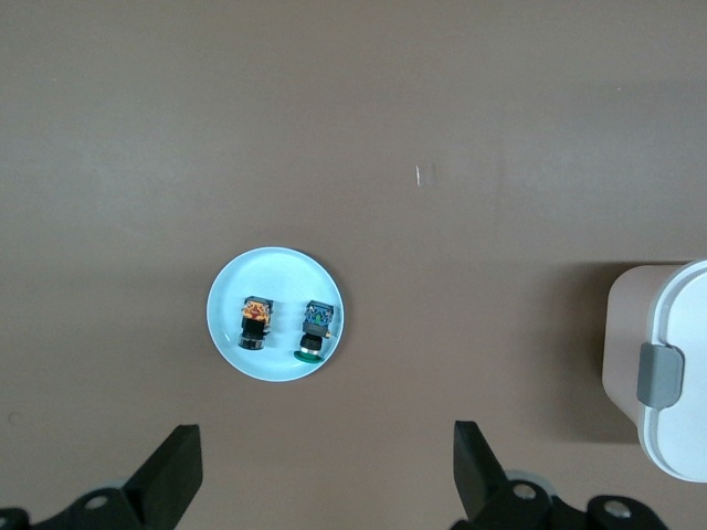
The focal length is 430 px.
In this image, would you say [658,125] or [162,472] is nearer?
[162,472]

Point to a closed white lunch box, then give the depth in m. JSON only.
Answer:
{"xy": [676, 381], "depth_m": 0.425}

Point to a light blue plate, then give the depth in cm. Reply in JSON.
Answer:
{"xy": [227, 289], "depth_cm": 58.3}

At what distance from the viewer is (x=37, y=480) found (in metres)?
0.633

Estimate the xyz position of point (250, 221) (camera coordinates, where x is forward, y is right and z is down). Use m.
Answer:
(0.571, -0.142, -0.064)

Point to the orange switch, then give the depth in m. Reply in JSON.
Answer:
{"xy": [255, 318], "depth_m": 0.559}

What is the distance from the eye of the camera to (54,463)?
62.9 centimetres

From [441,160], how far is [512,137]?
9.4 cm

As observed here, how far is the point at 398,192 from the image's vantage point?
560 mm

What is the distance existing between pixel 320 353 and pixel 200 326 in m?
0.172

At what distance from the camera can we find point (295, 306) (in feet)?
1.917

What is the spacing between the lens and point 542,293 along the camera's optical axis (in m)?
0.572

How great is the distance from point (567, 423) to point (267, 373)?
0.423 meters

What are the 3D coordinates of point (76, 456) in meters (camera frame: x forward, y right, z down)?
(0.626, -0.414, 0.276)

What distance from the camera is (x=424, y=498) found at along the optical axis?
61.8cm

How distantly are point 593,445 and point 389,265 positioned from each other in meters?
0.387

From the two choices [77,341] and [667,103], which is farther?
[77,341]

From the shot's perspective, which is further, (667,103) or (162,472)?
(667,103)

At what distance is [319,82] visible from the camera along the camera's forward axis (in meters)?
0.543

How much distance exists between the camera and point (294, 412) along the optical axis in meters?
0.606
